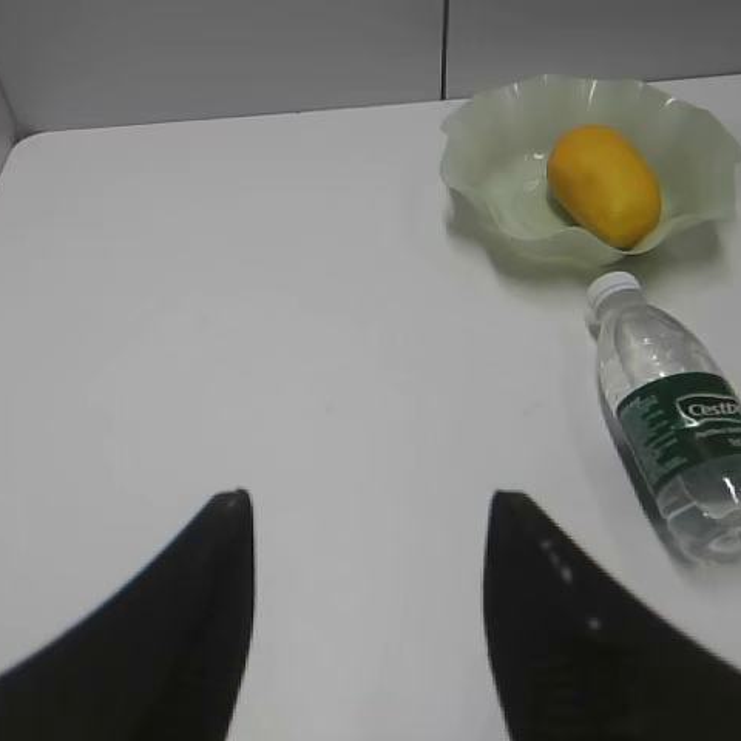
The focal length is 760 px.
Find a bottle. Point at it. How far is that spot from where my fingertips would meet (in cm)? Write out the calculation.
Where the fingertips would meet: at (367, 567), depth ≈ 12.0 cm
Bottle: at (723, 490), depth ≈ 34.2 cm
Ahead = object depth − fingertip depth = 34.2 − 12.0 = 22.2 cm
Right of the fingertips ≈ 16.3 cm
Down from the fingertips ≈ 3.0 cm
Straight-line distance = √(ahead² + right² + down²) = √(22.2² + 16.3² + 3.0²) = 27.7 cm
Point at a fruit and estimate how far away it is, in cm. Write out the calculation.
Location: (602, 181)
Edges: (573, 216), (638, 151)
Apparent span = √((638 − 573)² + (216 − 151)²) = 92 px
Actual span ≈ 6.4 cm
Distance = focal length × actual span ÷ apparent span = 760 × 6.4 ÷ 92 = 52.9 cm
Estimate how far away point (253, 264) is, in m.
0.56
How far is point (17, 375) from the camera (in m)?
0.49
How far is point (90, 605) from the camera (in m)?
0.38
